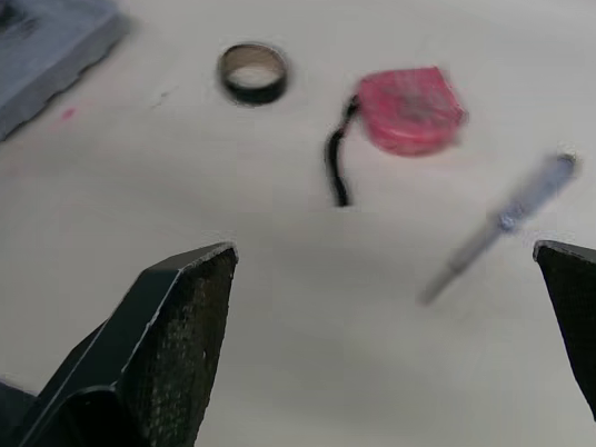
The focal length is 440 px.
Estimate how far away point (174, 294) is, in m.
0.069
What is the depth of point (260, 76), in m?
0.265
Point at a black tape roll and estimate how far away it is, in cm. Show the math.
Pixel: (246, 55)
Endpoints: (219, 74), (287, 74)
Size in the image = 287 - 219 = 68 px
Physical size ≈ 3.9 cm
Depth = focal length · physical size / size in the image = 440 · 3.9 / 68 = 25.2 cm
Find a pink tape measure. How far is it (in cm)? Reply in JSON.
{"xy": [411, 110], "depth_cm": 24.7}
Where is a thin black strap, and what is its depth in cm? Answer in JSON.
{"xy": [341, 199], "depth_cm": 22.3}
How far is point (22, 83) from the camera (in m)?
0.222
